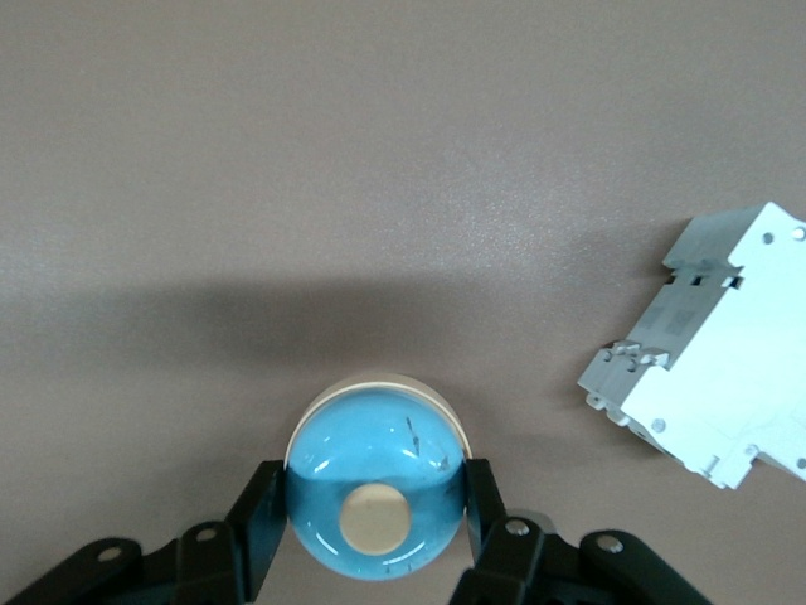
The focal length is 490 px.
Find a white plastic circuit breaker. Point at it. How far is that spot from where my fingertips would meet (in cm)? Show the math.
Where the fingertips would meet: pixel (373, 482), depth ≈ 16.4 cm
White plastic circuit breaker: pixel (707, 377), depth ≈ 13.5 cm
Ahead = object depth − fingertip depth = 13.5 − 16.4 = -2.9 cm
Right of the fingertips ≈ 9.5 cm
Down from the fingertips ≈ -3.9 cm
Distance = √(ahead² + right² + down²) = √((-2.9)² + 9.5² + (-3.9)²) = 10.7 cm
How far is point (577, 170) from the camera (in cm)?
16.5
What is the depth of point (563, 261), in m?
0.167
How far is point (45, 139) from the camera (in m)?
0.161
